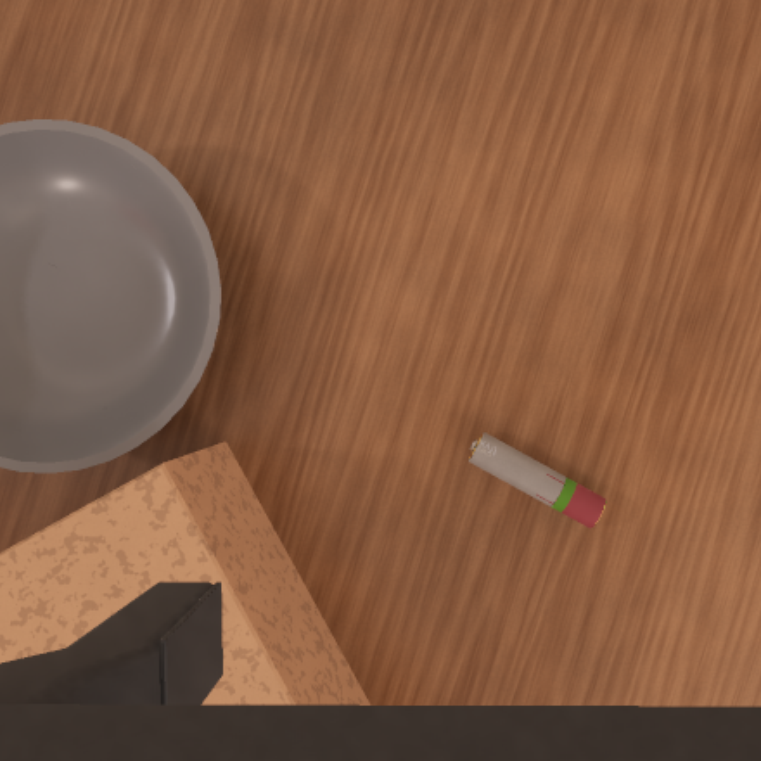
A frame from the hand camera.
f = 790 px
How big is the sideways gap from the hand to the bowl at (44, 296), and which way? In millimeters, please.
left 154
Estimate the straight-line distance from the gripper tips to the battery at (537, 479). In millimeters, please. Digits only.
122
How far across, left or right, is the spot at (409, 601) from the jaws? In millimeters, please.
left 39
